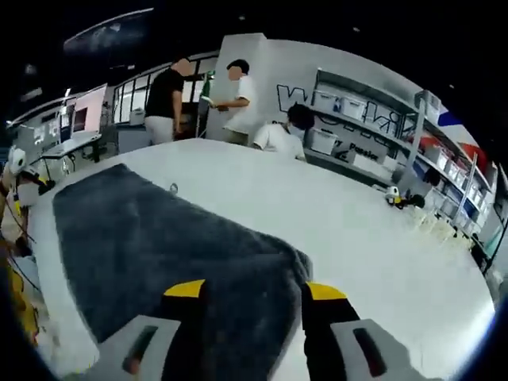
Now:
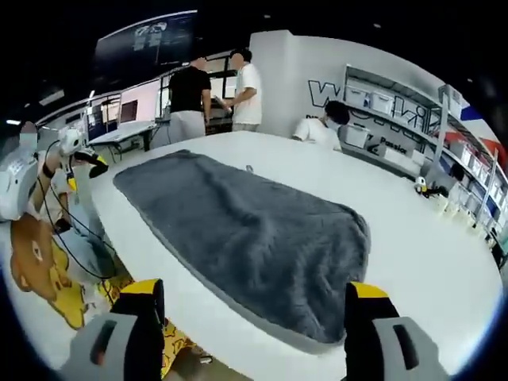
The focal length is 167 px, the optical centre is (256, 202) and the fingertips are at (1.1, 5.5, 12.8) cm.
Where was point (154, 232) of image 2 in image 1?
[65, 272]
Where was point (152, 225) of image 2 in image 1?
[63, 264]
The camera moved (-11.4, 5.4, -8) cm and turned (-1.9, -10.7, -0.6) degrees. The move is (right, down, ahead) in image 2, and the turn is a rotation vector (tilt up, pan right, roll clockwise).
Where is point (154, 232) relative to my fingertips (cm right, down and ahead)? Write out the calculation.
In image 1: (65, 272)
Lens distortion: too large to triangulate
Estimated depth ~ 25.0 cm
Right of the camera ~ -17.9 cm
Down from the camera ~ 5.4 cm
Offset = (right, down, depth) - fingertips = (-17.9, 5.4, 25.0) - (1.1, 5.5, 12.8) = (-19.0, -0.1, 12.2) cm
Is that point where the fingertips would close? no
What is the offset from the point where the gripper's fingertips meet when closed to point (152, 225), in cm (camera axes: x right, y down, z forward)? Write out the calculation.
In image 1: (63, 264)
Lens distortion: too large to triangulate
Estimated depth ~ 25.9 cm
Right of the camera ~ -19.0 cm
Down from the camera ~ 4.3 cm
Offset = (right, down, depth) - fingertips = (-19.0, 4.3, 25.9) - (1.1, 5.5, 12.8) = (-20.1, -1.2, 13.1) cm
Is that point where the fingertips would close? no
